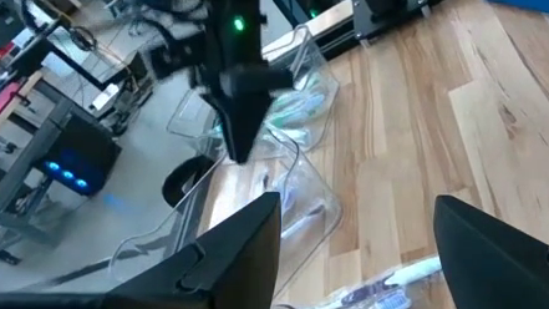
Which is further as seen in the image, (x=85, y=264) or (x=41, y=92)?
(x=41, y=92)

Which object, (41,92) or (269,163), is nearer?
(269,163)

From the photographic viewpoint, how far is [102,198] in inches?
131.35

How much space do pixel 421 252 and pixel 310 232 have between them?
14.7 centimetres

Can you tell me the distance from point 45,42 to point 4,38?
326mm

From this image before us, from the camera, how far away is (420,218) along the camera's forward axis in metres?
0.40

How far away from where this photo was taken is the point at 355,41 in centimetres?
66.5

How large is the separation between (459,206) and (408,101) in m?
0.44

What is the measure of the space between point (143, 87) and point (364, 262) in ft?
13.93

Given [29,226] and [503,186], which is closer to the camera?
[503,186]

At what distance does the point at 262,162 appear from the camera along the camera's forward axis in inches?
25.04

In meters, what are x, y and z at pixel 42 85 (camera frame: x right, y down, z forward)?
(-1.984, -0.601, 3.736)

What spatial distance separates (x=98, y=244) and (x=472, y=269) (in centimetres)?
310.4

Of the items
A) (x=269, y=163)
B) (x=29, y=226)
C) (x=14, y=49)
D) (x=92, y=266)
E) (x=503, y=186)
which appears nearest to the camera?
(x=503, y=186)

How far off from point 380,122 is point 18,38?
13.356ft

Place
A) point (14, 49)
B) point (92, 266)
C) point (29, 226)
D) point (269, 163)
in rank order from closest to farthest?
1. point (269, 163)
2. point (92, 266)
3. point (29, 226)
4. point (14, 49)

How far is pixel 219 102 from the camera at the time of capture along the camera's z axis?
0.38 meters

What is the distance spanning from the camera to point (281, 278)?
469mm

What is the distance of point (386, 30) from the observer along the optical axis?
0.62 metres

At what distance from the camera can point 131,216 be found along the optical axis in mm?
2848

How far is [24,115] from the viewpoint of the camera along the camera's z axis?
362.2 cm

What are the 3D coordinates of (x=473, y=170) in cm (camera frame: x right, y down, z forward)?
(20.1, 1.6, 38.7)

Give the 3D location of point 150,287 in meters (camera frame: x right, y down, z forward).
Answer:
(-0.018, 0.020, 0.063)
